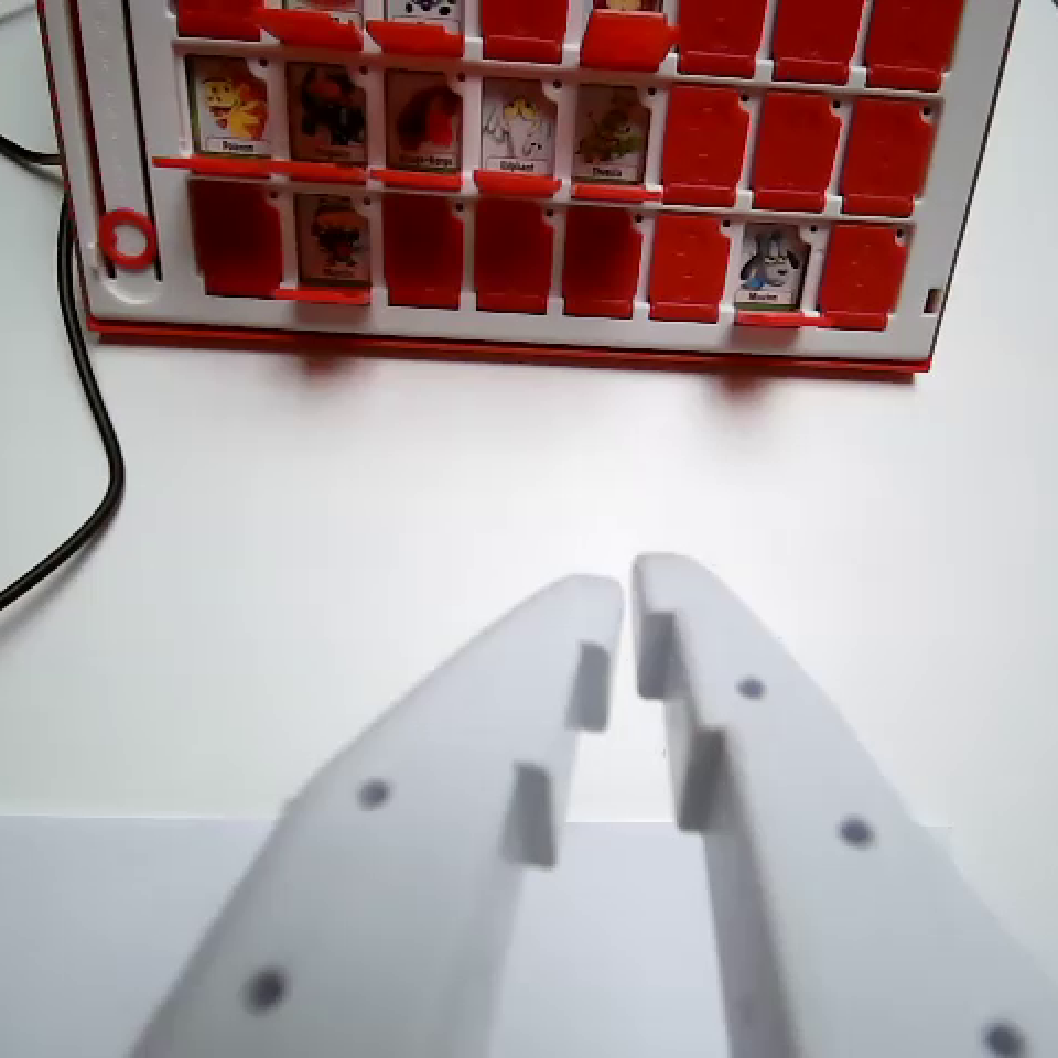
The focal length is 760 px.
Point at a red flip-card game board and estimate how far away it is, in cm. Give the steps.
Location: (494, 331)
Endpoints: (69, 187), (975, 187)
Apparent size = 975 − 69 = 906 px
Actual size ≈ 30.4 cm
Depth = focal length × actual size ÷ apparent size = 760 × 30.4 ÷ 906 = 25.5 cm
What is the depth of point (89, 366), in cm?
26.4
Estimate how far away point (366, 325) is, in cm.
27.5
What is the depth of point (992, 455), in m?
0.282
